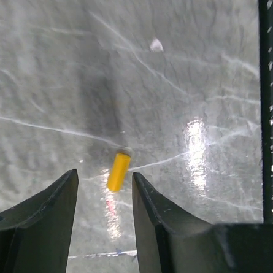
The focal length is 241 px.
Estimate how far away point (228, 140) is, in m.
0.190
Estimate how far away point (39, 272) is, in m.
0.076
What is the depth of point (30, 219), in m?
0.075
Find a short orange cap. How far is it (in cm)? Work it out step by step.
Location: (118, 171)
Opposite edges: (111, 191), (125, 151)
Apparent size = sqrt((125 - 111)^2 + (191 - 151)^2) = 42 px
Actual size: about 3.6 cm
Distance = focal length * actual size / apparent size = 241 * 3.6 / 42 = 20.7 cm
